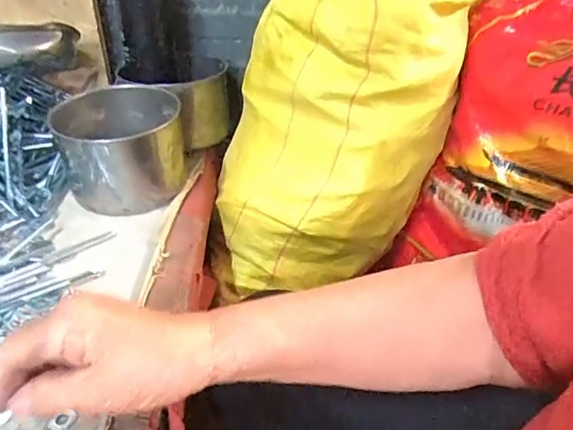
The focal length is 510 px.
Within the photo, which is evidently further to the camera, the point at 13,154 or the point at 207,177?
the point at 207,177

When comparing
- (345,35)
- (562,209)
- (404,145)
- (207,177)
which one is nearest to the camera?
(562,209)

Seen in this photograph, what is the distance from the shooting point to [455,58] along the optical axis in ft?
1.811

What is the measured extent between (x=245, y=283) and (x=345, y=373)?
0.277 metres

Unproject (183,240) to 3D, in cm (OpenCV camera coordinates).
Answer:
(-10.1, 2.5, 50.7)

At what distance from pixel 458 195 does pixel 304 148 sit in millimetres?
183

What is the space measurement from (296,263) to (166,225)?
164 millimetres

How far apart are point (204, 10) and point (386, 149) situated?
310 mm

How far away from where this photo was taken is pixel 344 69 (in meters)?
0.517

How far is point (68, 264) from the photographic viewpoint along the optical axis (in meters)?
0.477

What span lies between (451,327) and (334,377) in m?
0.084

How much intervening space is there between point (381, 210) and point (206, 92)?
0.822 feet

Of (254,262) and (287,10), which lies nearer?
(287,10)

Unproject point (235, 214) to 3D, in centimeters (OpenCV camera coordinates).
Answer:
(-6.0, 0.0, 60.2)

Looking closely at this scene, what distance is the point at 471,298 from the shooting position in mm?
336

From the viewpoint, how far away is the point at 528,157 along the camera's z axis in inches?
20.41

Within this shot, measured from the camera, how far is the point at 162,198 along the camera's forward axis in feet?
1.838

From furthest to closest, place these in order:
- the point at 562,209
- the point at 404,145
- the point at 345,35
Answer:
the point at 404,145
the point at 345,35
the point at 562,209

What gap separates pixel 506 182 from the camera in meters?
0.537

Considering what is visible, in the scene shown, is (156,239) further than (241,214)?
No

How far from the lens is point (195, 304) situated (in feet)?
1.506

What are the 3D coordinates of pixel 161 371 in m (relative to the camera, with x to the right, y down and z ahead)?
(-0.070, 0.087, 0.287)

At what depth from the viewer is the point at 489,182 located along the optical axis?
1.799 ft
